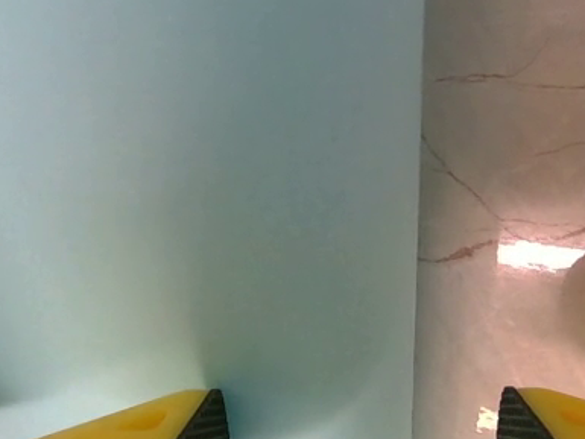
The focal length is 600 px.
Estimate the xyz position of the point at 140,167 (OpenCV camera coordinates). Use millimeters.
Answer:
(-23, -8, 94)

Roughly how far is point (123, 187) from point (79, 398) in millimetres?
45

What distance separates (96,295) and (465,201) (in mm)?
64

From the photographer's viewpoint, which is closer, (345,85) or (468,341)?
(345,85)

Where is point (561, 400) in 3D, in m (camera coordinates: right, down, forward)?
(0.037, 0.025, 0.080)

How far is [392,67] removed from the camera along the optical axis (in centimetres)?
8.5

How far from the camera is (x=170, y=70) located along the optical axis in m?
0.09

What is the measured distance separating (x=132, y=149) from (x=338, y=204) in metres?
0.03

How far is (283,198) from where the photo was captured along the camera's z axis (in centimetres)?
9.2

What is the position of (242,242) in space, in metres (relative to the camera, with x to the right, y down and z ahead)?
(-0.008, 0.003, 0.096)

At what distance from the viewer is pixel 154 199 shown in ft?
0.31

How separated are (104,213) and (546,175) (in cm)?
6.9

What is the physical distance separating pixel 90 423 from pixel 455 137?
0.07m

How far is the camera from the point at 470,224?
0.326 ft

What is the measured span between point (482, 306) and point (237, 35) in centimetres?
6.3

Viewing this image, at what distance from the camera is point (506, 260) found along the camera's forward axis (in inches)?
3.86

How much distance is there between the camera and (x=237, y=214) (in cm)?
9.4

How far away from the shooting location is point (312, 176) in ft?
0.30

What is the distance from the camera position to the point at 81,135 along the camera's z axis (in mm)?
94
